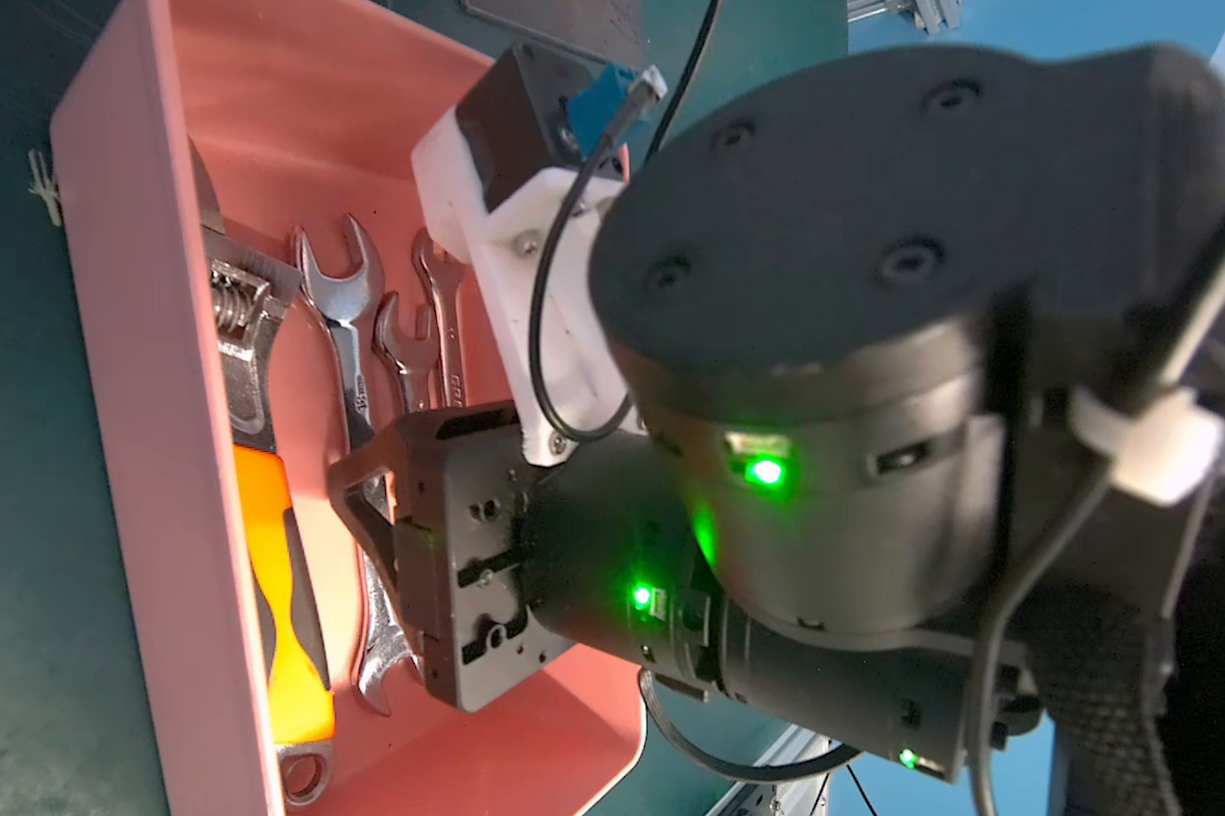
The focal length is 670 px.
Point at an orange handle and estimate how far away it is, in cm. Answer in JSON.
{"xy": [284, 586], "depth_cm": 21.3}
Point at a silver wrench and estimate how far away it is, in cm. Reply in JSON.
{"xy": [336, 296], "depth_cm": 23.2}
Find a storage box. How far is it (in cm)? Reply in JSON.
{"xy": [244, 55], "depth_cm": 16.2}
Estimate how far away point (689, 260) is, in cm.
8.5
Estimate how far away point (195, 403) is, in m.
0.14
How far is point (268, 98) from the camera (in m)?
0.18
